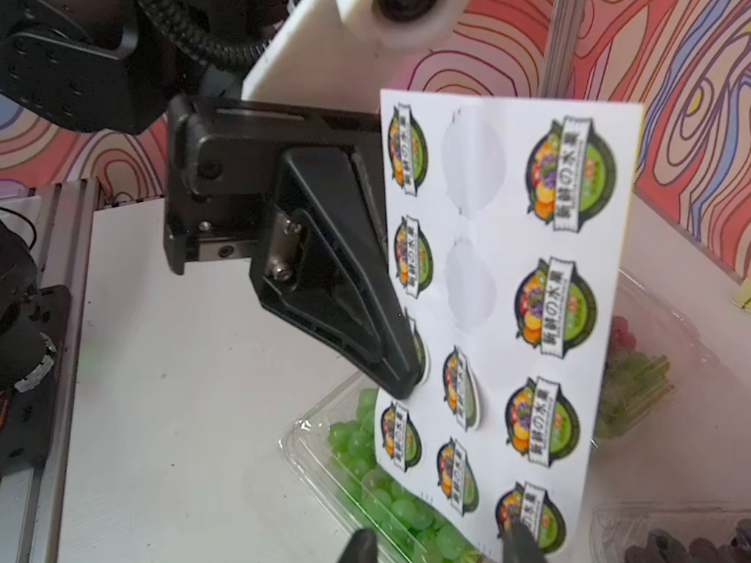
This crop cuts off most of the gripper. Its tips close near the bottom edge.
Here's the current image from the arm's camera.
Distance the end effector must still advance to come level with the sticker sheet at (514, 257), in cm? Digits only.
4.2
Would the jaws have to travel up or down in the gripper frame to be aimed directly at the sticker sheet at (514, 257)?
up
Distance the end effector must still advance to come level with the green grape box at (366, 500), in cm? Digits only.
18.2
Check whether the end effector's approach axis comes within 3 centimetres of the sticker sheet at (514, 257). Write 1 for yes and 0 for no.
0
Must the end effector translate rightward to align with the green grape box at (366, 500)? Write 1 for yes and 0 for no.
0
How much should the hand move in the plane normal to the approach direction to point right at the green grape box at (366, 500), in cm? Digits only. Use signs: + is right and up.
[-5.7, -20.5]
